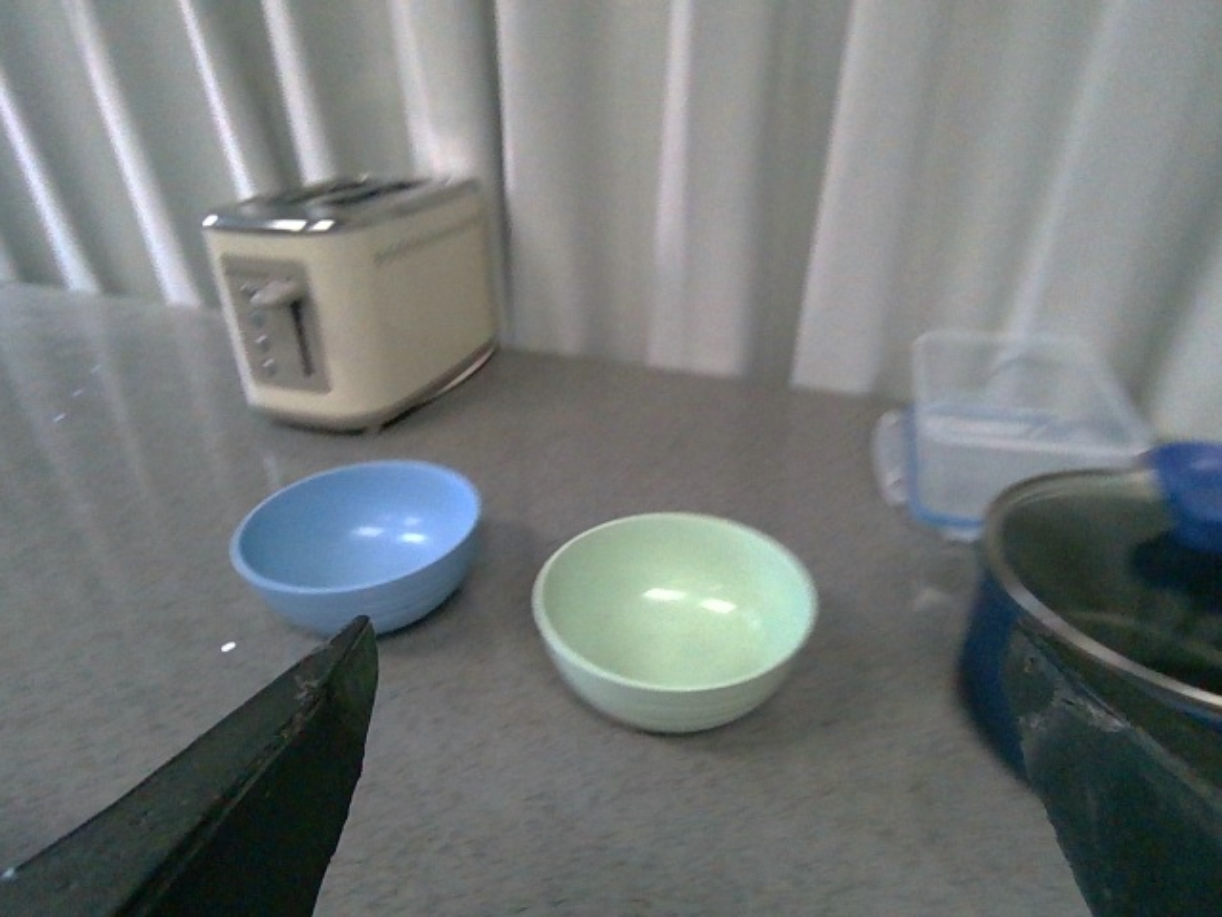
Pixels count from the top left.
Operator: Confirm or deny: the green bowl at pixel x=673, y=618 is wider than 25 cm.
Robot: nope
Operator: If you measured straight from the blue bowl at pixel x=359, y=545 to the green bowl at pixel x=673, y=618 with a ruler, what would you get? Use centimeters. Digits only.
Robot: 20.7
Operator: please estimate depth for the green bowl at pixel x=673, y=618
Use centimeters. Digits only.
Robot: 42.4
